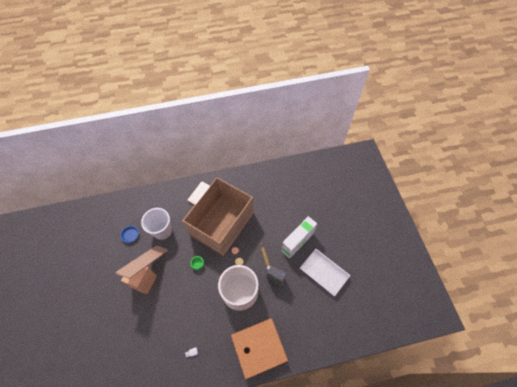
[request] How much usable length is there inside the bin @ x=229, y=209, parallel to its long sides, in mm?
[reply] 177
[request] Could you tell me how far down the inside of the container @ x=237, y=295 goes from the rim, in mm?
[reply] 89
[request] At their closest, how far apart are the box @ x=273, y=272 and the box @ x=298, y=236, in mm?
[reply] 66
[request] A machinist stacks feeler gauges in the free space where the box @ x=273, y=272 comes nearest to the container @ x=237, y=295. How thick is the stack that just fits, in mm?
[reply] 35
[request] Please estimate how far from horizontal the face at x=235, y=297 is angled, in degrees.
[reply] 0
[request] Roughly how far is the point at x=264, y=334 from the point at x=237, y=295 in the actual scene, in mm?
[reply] 145
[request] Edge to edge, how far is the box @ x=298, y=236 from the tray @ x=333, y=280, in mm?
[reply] 43
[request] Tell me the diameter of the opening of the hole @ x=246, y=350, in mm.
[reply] 19
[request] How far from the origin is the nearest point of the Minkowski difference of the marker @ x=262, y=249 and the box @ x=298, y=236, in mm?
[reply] 50
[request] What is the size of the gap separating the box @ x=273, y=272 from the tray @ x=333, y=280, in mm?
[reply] 55
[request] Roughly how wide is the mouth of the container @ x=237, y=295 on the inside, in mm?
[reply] 105
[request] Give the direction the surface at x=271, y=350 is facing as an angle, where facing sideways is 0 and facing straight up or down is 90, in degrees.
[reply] 90
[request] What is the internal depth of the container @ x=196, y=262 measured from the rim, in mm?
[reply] 16
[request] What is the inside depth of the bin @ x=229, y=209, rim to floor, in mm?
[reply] 115
